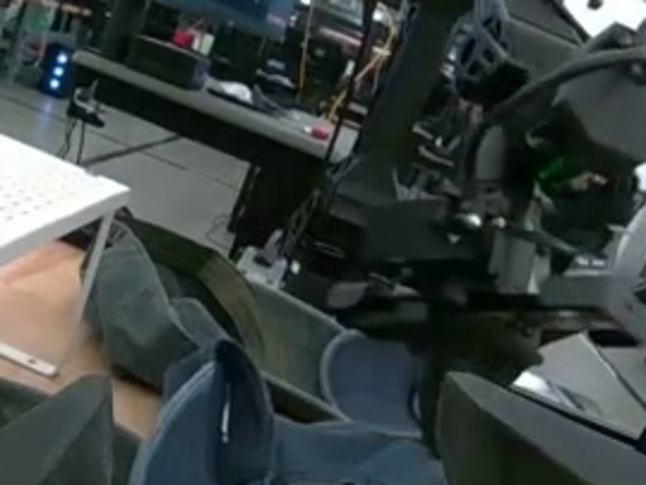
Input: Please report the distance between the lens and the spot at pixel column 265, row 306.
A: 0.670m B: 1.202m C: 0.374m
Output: A
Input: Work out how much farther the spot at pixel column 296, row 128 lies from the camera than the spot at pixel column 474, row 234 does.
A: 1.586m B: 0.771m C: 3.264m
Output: B
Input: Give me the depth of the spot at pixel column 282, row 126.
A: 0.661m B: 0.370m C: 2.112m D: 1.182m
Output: D
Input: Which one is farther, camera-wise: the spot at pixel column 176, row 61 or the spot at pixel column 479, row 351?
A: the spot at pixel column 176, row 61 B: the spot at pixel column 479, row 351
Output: A
